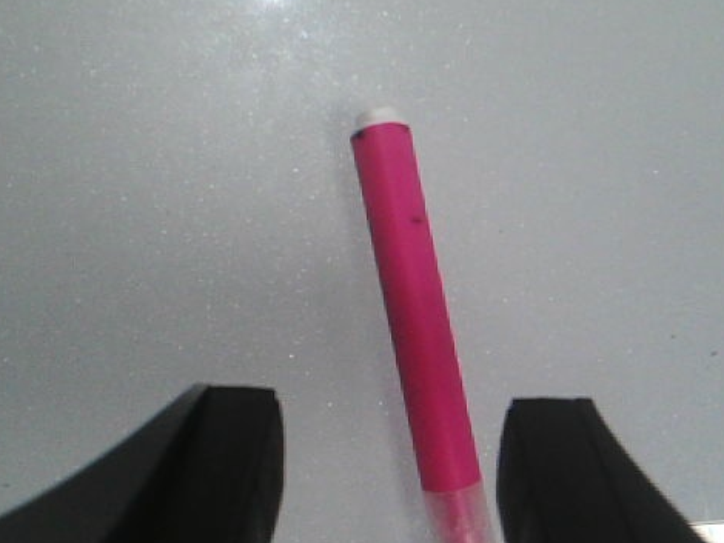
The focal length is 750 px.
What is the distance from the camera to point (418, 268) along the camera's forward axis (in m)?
0.187

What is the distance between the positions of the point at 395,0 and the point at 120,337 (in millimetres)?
116

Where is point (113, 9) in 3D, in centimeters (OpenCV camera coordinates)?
(-6.7, -7.1, 21.0)

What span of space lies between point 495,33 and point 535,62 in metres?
0.014

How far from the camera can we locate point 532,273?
7.84 inches

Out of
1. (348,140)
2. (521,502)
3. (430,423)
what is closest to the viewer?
(521,502)

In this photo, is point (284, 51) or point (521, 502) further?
point (284, 51)

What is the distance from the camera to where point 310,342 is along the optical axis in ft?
0.653

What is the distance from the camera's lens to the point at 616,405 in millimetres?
195

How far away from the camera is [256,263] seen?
7.94 inches

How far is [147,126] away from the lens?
206 millimetres

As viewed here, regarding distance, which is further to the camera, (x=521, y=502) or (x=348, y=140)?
(x=348, y=140)

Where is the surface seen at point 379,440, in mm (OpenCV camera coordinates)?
(5, 44, 196)

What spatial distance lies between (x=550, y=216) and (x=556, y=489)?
4.65 inches

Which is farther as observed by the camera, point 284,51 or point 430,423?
point 284,51

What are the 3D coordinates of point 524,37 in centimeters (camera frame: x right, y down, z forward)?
(4.4, -6.4, 20.5)

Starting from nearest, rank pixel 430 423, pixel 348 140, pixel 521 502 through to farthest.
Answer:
pixel 521 502 < pixel 430 423 < pixel 348 140

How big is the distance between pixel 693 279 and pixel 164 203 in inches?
5.59

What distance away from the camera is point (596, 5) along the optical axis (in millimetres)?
205

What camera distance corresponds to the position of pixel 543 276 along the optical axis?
19.9cm

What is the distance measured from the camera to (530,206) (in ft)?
0.659

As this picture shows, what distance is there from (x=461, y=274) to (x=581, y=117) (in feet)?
0.177

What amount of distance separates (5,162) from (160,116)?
1.67 inches
